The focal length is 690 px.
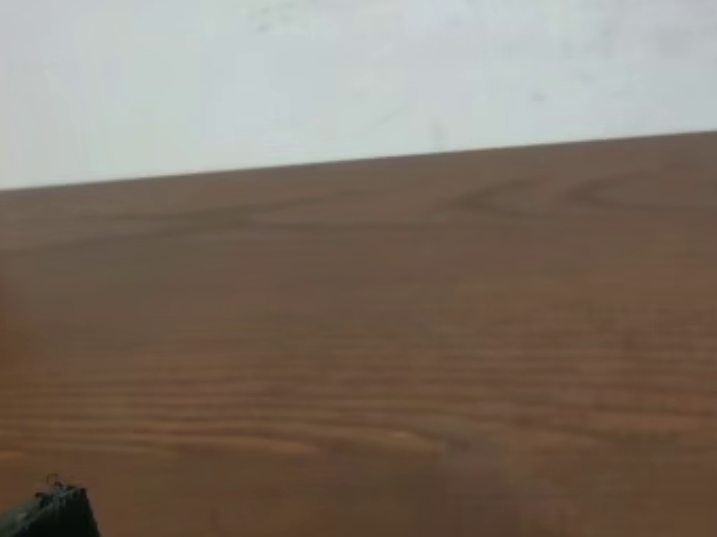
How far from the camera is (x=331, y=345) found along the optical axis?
405 mm

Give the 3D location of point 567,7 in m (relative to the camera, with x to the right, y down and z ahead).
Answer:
(0.163, -0.203, 0.525)

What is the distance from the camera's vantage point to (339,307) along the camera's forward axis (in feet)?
1.428

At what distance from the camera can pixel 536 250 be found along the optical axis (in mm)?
455

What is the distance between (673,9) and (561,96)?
0.345 ft

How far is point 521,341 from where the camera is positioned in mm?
378

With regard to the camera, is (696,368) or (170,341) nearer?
(696,368)

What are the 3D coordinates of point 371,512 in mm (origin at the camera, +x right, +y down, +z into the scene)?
(6, 106, 297)

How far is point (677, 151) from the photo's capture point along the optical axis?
1.782 feet

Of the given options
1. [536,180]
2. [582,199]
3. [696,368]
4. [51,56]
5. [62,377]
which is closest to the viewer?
[696,368]

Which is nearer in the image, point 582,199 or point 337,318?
point 337,318

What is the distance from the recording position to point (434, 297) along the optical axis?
42.9 centimetres

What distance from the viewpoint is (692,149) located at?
0.543 m

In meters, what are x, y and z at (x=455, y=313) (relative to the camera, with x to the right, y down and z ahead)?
(0.059, 0.027, 0.410)

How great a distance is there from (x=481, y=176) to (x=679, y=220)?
16.7 centimetres

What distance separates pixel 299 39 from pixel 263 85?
5.4cm

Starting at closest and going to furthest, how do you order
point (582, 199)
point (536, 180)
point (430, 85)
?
point (582, 199), point (536, 180), point (430, 85)

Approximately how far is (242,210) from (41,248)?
0.550 feet

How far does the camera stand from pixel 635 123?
566mm

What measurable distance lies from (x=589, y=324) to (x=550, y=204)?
14.9 centimetres

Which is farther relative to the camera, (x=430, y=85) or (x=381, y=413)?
(x=430, y=85)

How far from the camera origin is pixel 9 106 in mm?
659

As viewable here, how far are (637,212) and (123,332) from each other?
358mm
